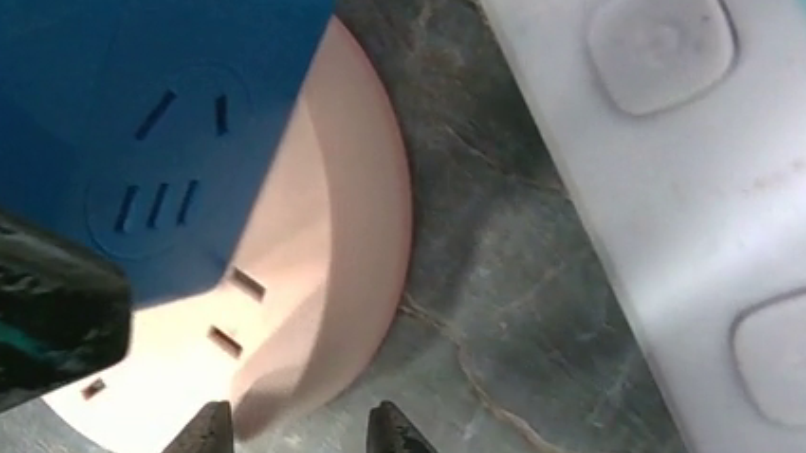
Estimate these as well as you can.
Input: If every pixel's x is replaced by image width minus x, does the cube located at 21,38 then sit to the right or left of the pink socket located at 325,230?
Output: right
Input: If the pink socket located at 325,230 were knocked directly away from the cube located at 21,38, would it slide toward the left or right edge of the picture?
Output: right
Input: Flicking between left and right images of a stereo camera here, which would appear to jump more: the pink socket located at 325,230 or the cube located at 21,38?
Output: the cube
